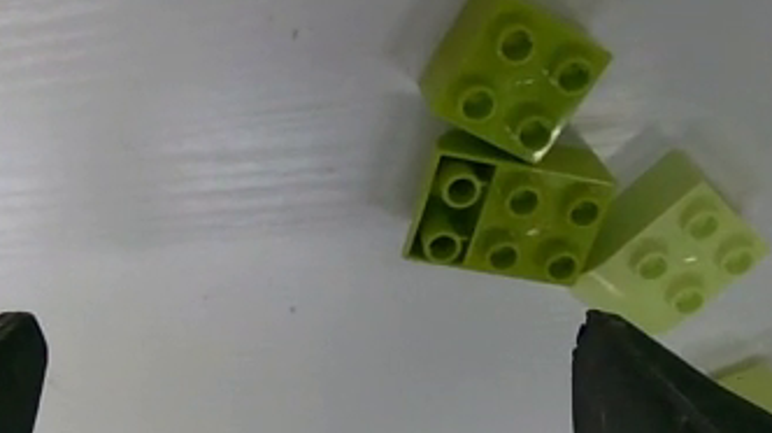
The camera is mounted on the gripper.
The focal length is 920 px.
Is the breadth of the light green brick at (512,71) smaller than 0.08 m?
yes
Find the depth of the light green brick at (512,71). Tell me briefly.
Close to 0.208 m.
